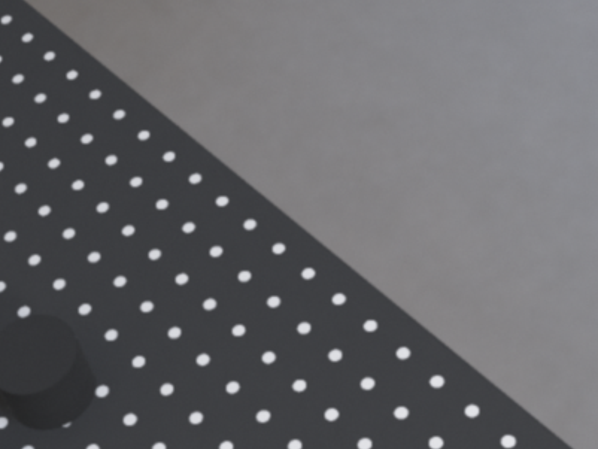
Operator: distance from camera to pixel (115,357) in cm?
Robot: About 67.3cm
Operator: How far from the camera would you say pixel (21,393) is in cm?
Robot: About 63.4cm
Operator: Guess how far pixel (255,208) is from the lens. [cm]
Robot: About 71.1cm
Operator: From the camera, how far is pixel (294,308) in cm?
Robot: About 67.3cm
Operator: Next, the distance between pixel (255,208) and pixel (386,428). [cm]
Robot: About 13.4cm
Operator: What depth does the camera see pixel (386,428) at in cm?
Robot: About 62.9cm
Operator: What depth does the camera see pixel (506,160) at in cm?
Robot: About 164.8cm
